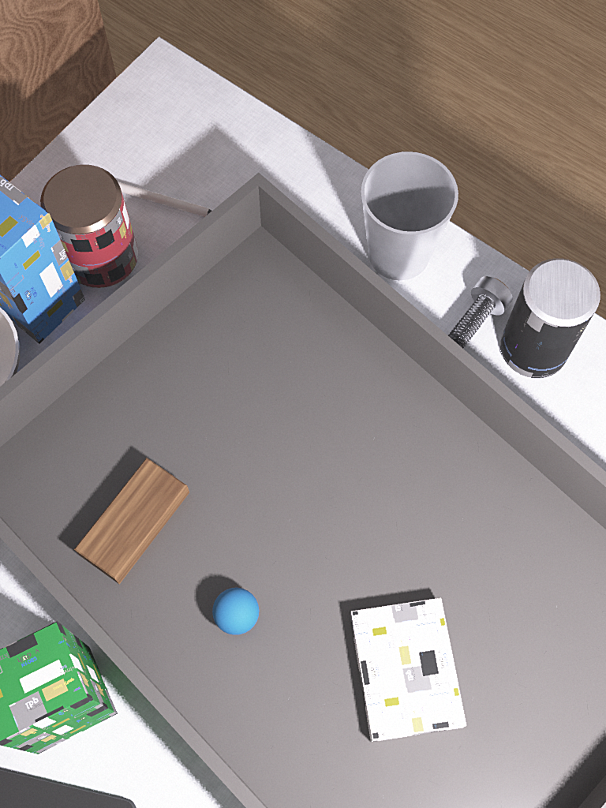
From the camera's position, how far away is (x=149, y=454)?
96.0 cm

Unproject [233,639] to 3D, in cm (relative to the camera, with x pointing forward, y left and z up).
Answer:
(89.7, 6.0, -20.4)

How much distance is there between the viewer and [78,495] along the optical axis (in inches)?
37.20

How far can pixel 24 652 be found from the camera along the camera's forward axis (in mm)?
769

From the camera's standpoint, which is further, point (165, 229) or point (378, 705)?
point (165, 229)

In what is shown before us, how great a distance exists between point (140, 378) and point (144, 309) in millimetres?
65

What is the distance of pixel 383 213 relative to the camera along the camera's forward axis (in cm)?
102.2

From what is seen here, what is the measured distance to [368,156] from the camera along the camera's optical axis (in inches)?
72.03

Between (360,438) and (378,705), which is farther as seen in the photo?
(360,438)

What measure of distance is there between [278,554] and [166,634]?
0.12 m

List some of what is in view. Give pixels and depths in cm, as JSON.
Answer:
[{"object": "box", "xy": [406, 670], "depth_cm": 86.6}]

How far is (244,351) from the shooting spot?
999 millimetres

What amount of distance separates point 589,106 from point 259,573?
4.263 ft

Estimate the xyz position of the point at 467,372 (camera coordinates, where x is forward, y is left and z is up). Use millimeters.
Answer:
(922, -147, 28)

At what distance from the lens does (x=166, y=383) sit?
98.6 cm

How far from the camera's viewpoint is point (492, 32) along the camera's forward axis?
1.93m

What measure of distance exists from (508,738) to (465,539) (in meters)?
0.17

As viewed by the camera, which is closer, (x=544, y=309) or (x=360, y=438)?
(x=544, y=309)
